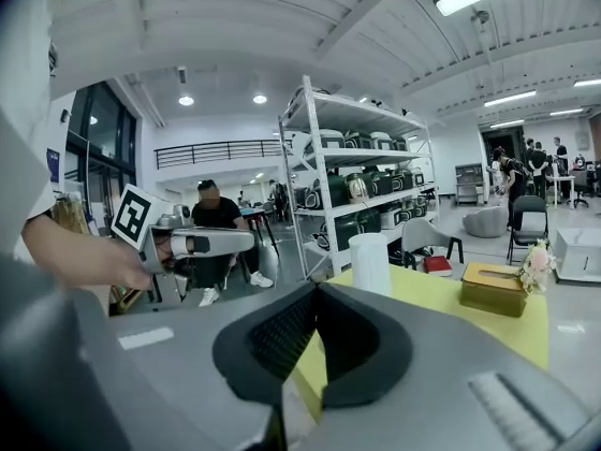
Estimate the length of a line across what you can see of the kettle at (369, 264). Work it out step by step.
Actual size: about 13.2 cm
Edge pixels: (351, 266), (389, 263)
Size in the image = sqrt((389 - 351)^2 + (266 - 263)^2) = 38 px
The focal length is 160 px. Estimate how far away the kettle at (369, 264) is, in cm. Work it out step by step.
Depth = focal length * actual size / size in the image = 160 * 13.2 / 38 = 55.6 cm
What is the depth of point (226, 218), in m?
1.601
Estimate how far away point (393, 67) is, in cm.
198.7
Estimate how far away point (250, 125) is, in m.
6.646
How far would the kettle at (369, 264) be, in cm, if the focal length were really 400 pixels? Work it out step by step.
Depth = focal length * actual size / size in the image = 400 * 13.2 / 38 = 138.9 cm
